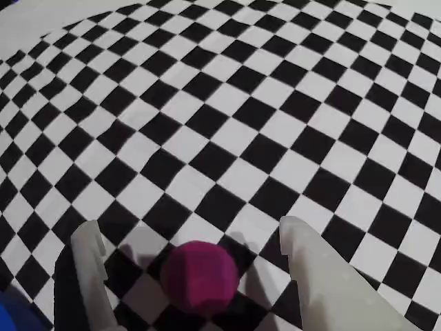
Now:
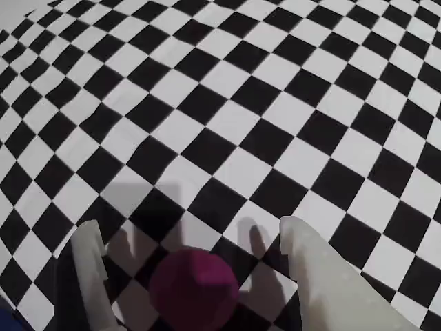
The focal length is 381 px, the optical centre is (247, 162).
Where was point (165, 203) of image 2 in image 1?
[174, 206]
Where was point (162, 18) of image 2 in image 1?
[171, 44]
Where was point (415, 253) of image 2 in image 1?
[397, 249]
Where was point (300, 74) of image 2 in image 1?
[294, 95]
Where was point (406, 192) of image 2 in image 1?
[388, 196]
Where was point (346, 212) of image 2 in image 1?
[334, 213]
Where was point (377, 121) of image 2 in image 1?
[362, 134]
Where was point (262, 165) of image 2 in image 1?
[260, 173]
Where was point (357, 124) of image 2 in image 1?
[344, 137]
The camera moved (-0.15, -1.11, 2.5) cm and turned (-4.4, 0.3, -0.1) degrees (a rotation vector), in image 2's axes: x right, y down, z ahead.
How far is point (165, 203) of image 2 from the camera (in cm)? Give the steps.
Match in image 1: (174, 206)
Lens distortion: small
Without the rotation = (174, 206) rotated by (4.4, -0.3, 0.1) degrees = (172, 176)
Parallax in y = 176 - 203 = -27 px
Pixels from centre = 176 - 162 = 14 px
Depth = (focal length × move down - pixels from centre × move ahead) / parallax = (381 × (-1.11) - 14 × 2.5) / (-27) = (-422.91 - 35) / (-27) = -457.91 / (-27) = 17.0 cm
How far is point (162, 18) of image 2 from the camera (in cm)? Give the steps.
Match in image 1: (171, 44)
Lens distortion: too large to triangulate
Estimated depth ≈ 22.6 cm
